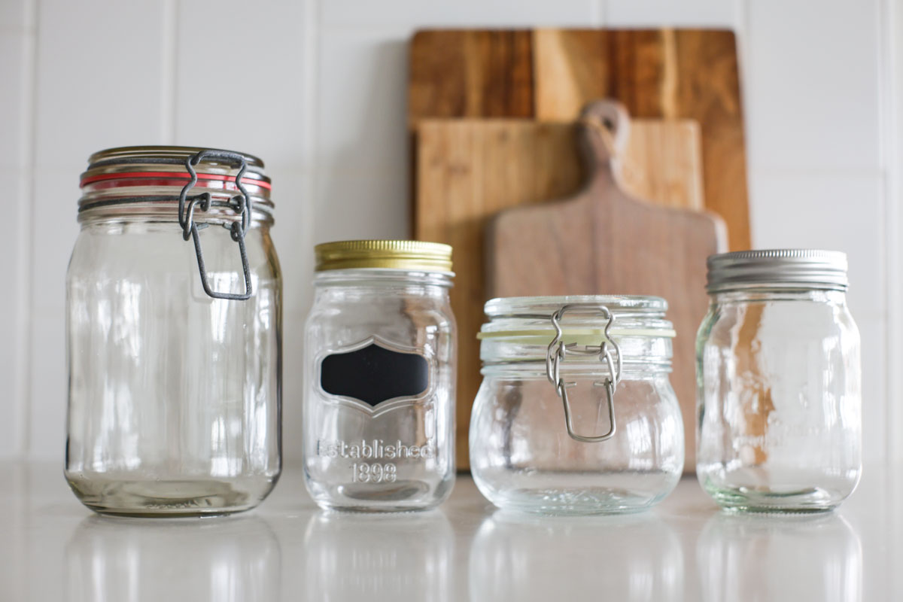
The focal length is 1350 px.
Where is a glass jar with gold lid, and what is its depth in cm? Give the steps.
Location: (379, 375)
Edge pixels: (376, 508), (384, 240)
Span in the image = sqrt((384 - 376)^2 + (508 - 240)^2) = 268 px
True span ≈ 13.5 cm
Depth = focal length * true span / span in the image = 1350 * 13.5 / 268 = 68.0 cm
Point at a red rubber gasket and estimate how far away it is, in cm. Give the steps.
Location: (171, 177)
Edge pixels: (83, 179), (271, 184)
Span in the image = sqrt((271 - 83)^2 + (184 - 179)^2) = 188 px
True span ≈ 9.1 cm
Depth = focal length * true span / span in the image = 1350 * 9.1 / 188 = 65.3 cm
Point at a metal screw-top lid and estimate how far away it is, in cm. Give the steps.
Location: (776, 269)
Edge pixels: (708, 272), (845, 267)
Span in the image = sqrt((845 - 708)^2 + (272 - 267)^2) = 137 px
True span ≈ 7.0 cm
Depth = focal length * true span / span in the image = 1350 * 7.0 / 137 = 69.0 cm
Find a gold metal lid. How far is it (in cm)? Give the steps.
Location: (384, 254)
Edge pixels: (315, 254), (451, 256)
Span in the image = sqrt((451 - 315)^2 + (256 - 254)^2) = 136 px
True span ≈ 6.8 cm
Depth = focal length * true span / span in the image = 1350 * 6.8 / 136 = 67.5 cm
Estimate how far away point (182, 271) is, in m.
0.660
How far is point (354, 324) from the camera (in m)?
0.687
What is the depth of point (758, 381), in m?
0.721
